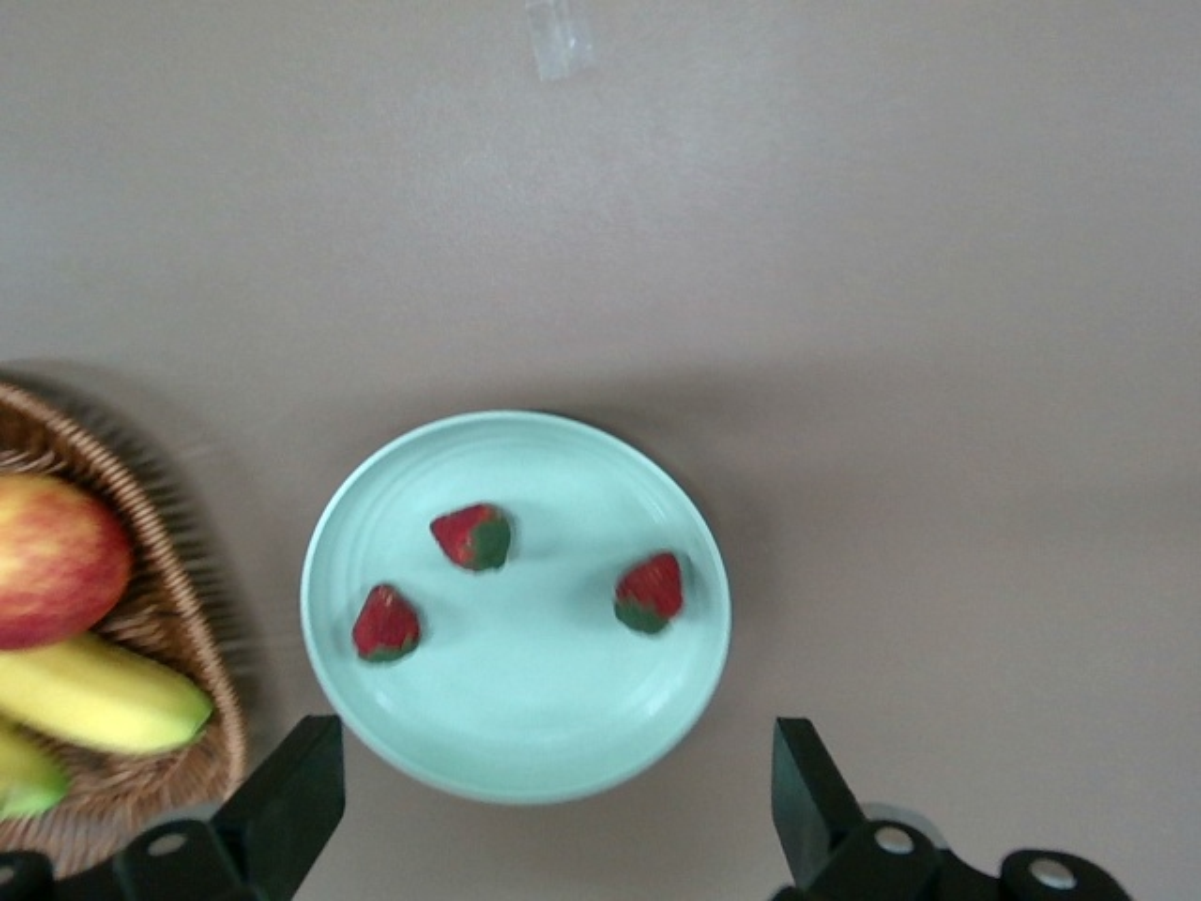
**Could a hand that only just wraps around the plate at [528, 699] manage to wrap around the small red strawberry at [648, 601]?
a) no
b) yes**
b

**To photograph it on a seamless paper sweep, which of the small red strawberry at [648, 601] or the plate at [528, 699] would need the longer sheet?
a) the small red strawberry
b) the plate**
b

